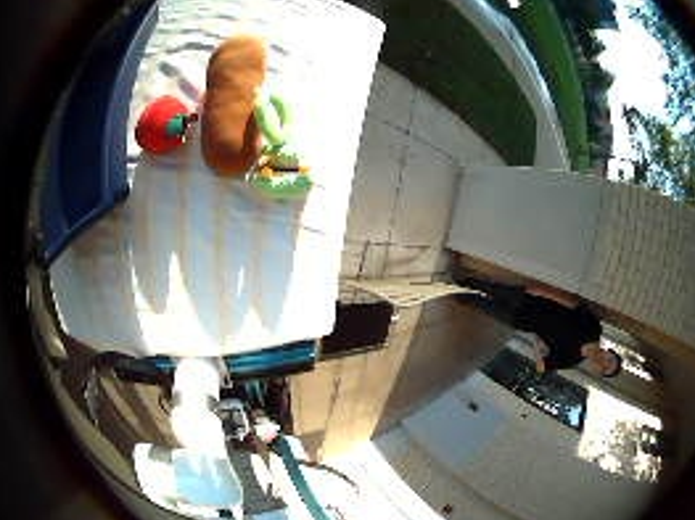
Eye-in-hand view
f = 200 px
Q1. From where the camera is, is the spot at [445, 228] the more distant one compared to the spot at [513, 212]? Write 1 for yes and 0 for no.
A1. 1

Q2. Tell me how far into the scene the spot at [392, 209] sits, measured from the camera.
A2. Around 131 centimetres.

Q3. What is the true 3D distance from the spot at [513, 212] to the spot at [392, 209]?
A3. Just about 93 centimetres.

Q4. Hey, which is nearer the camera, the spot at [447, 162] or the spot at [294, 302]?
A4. the spot at [294, 302]

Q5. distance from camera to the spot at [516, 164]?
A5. The spot at [516, 164] sits about 191 centimetres away.

